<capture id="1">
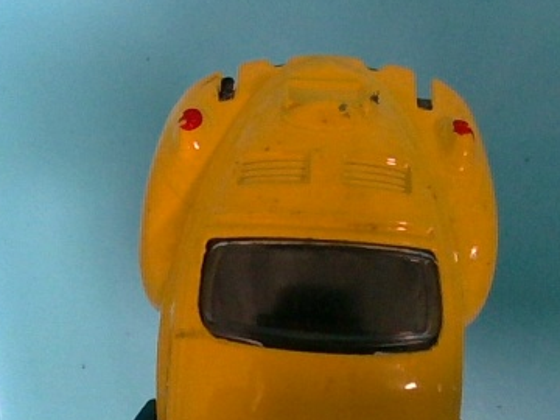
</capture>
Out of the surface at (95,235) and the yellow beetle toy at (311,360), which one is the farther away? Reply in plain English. Ranking the surface at (95,235) and the yellow beetle toy at (311,360) by depth, the farther comes out as the surface at (95,235).
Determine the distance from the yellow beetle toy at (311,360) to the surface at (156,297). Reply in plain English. Measured in 3D, the distance from the yellow beetle toy at (311,360) to the surface at (156,297) is 2.2 cm.
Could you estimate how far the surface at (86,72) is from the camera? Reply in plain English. The range from the camera to the surface at (86,72) is 14.1 cm.
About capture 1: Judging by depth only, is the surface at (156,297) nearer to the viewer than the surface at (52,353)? yes
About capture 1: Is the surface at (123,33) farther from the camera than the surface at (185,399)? yes
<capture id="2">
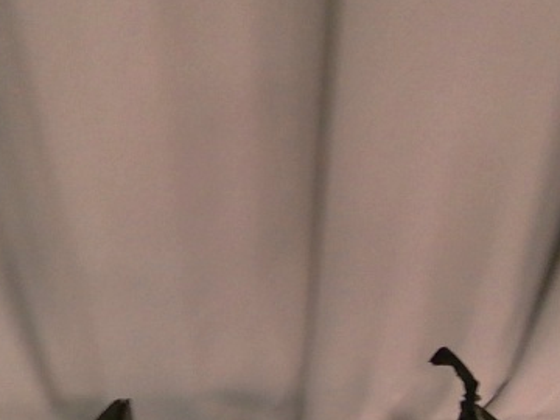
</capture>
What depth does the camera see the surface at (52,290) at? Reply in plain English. Along the camera's viewing axis, the surface at (52,290) is 30.5 cm out.
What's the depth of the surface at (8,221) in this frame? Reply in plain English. The z-distance from the camera to the surface at (8,221) is 28.5 cm.
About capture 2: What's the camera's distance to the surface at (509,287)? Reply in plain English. The distance from the camera to the surface at (509,287) is 34.0 cm.
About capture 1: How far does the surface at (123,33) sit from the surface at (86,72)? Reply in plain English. A string stretched from the surface at (86,72) to the surface at (123,33) would measure 1.2 cm.
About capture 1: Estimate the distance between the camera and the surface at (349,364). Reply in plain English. The distance between the lens and the surface at (349,364) is 6.8 cm.
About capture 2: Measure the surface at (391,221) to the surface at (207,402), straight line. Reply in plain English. The distance separating the surface at (391,221) and the surface at (207,402) is roughly 16.4 cm.
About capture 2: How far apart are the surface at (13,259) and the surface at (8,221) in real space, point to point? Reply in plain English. A straight line from the surface at (13,259) to the surface at (8,221) would be 2.2 cm long.
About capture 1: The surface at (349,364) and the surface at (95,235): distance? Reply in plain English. The estimated distance from the surface at (95,235) to the surface at (349,364) is 8.8 cm.
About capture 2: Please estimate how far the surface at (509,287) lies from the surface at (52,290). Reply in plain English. Measured point to point, the surface at (509,287) and the surface at (52,290) are 24.0 cm apart.
